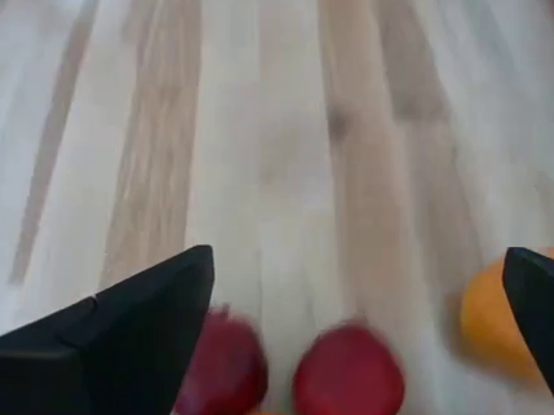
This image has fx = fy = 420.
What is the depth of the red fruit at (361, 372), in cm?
17.4
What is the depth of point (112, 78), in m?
0.30
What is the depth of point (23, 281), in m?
0.23
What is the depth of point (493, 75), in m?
0.28
